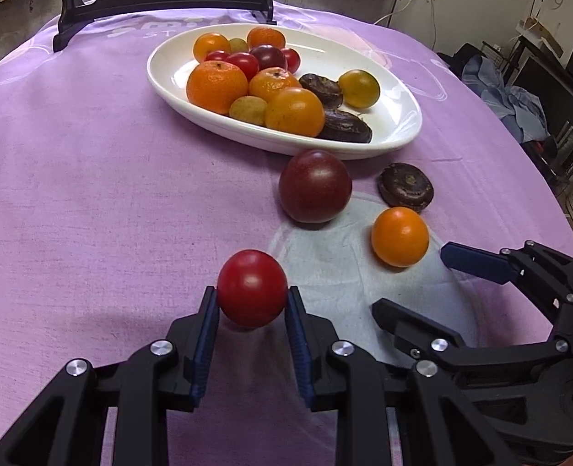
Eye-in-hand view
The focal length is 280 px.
**For this photo, is the point at (454, 277) or the point at (126, 248) closer to the camera? Use a full sentence.**
Between the point at (454, 277) and the point at (126, 248), the one closer to the camera is the point at (126, 248).

**How much is the distance from the point at (126, 248) to the point at (218, 161), in mm? No need to be exact. Use a full sentence.**
Measured point to point, the point at (126, 248) and the point at (218, 161) are 82 millimetres apart.

**Which of these is closer to the viewer: the point at (296, 192) or the point at (216, 448)? Use a full sentence.**
In this photo, of the point at (296, 192) and the point at (216, 448), the one closer to the camera is the point at (216, 448).

**I'd like to know which is nearer the camera: the point at (267, 42) or the point at (148, 227). Use a full sentence.**
In the comparison between the point at (267, 42) and the point at (148, 227), the closer to the camera is the point at (148, 227).

**Report the depth value at the point at (218, 161). [mm] No need to be exact. Use a full sentence.**
The camera sees the point at (218, 161) at a depth of 176 millimetres.

